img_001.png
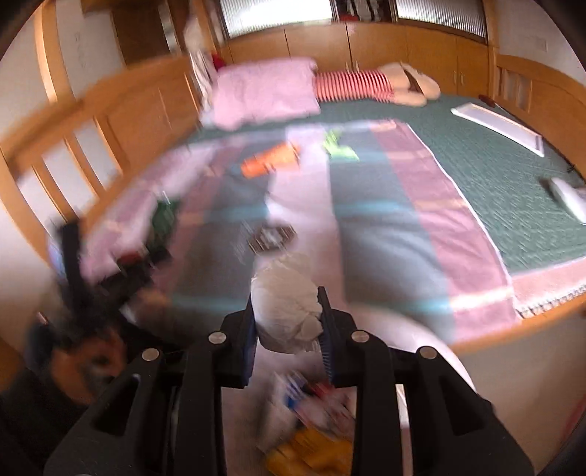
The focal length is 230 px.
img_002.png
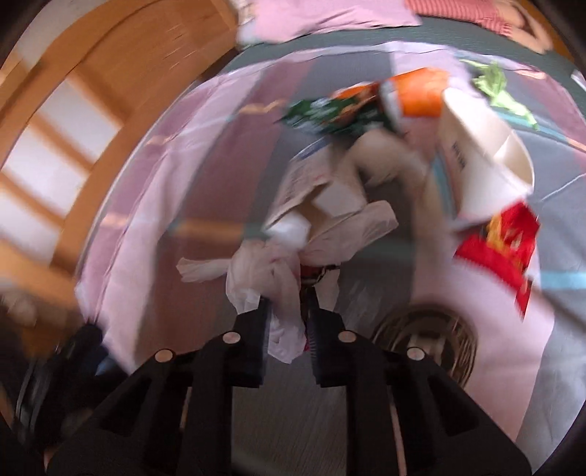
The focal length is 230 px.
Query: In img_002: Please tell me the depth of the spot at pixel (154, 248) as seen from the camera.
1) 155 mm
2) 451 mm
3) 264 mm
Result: 3
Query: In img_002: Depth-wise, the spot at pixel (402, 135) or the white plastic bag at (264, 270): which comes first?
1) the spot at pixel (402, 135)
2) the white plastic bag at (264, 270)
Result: 2
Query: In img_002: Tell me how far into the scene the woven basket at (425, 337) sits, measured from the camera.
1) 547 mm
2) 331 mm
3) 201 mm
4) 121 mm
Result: 4
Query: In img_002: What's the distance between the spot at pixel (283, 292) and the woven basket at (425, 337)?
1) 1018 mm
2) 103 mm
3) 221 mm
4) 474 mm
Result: 2
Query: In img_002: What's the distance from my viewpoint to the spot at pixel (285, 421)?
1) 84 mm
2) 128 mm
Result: 2
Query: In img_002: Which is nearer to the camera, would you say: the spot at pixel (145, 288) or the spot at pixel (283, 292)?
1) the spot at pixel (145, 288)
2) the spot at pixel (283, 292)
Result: 2
